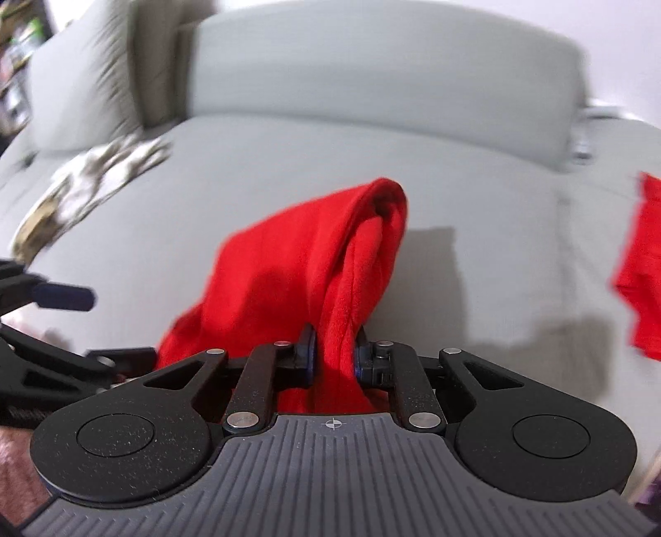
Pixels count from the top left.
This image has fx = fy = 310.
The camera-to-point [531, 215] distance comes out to 28.4 cm.
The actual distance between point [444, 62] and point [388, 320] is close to 42.0 cm.
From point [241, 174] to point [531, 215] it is 35.5 cm.
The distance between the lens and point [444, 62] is 39.9 cm.
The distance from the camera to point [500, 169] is 33.0 cm.
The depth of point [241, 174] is 38.4 cm.
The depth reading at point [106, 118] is 54.2 cm.
